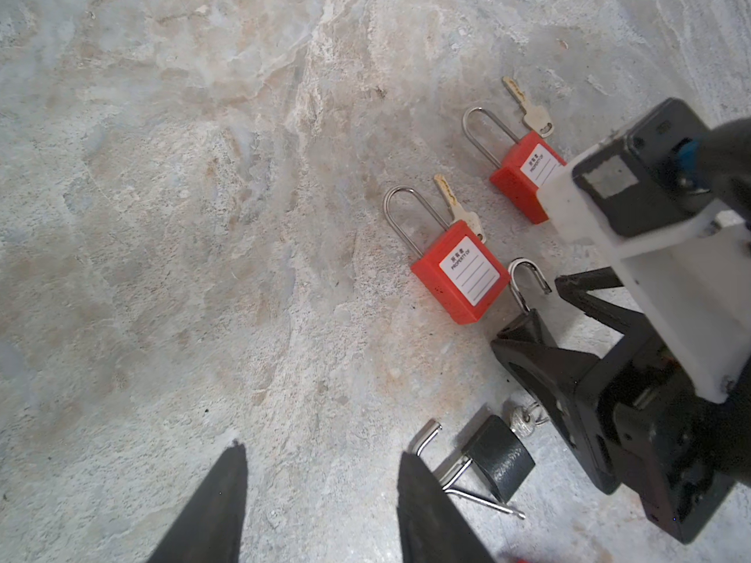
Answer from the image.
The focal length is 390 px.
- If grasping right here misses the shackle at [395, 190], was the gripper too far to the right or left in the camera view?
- Left
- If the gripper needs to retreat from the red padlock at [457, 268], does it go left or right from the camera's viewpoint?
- Left
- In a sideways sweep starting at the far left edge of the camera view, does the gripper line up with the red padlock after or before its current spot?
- After
